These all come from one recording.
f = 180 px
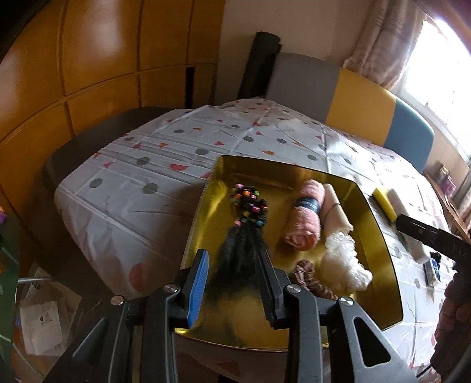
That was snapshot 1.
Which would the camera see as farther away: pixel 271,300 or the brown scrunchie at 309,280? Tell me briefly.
The brown scrunchie at 309,280 is farther.
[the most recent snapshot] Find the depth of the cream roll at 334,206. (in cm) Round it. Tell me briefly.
Close to 25cm.
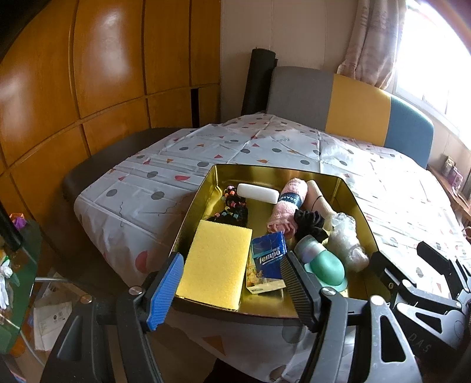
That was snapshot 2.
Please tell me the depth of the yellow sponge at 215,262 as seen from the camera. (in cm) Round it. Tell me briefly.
The depth is 20cm.
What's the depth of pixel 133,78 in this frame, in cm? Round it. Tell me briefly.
Maybe 63cm.
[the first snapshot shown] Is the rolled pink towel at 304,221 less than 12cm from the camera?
No.
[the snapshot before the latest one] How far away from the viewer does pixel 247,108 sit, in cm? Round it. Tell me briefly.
Depth: 68cm.
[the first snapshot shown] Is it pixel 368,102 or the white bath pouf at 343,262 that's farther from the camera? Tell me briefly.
pixel 368,102
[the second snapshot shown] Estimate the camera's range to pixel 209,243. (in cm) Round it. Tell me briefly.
Maybe 21cm.
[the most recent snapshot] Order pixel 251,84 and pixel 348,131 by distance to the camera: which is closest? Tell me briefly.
Pixel 348,131 is closer to the camera.
